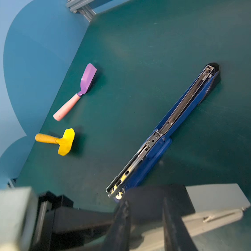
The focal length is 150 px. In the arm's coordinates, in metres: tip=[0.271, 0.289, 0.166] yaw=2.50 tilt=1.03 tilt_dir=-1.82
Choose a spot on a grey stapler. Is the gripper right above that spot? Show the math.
Grey stapler: pixel (217, 201)
Going straight down, the gripper lands at: (200, 200)
Offset right in the image ~ 0.032 m
Offset up in the image ~ 0.001 m
Image right, in the arm's axes = (cos(yaw), sin(yaw)) = (cos(2.50), sin(2.50)) = (-0.801, 0.598)
Image up, in the arm's axes = (-sin(yaw), cos(yaw)) = (-0.598, -0.801)
Move = offset right * image right + offset up * image up = 0.032 * (-0.801, 0.598) + 0.001 * (-0.598, -0.801) = (-0.026, 0.018) m
New position = tip + move = (0.271, 0.289) + (-0.026, 0.018) = (0.245, 0.307) m
Length of the move = sqrt((-0.026)**2 + 0.018**2) = 0.032 m
Lined up (within 0.02 m)? 0.032 >= 0.02, so no
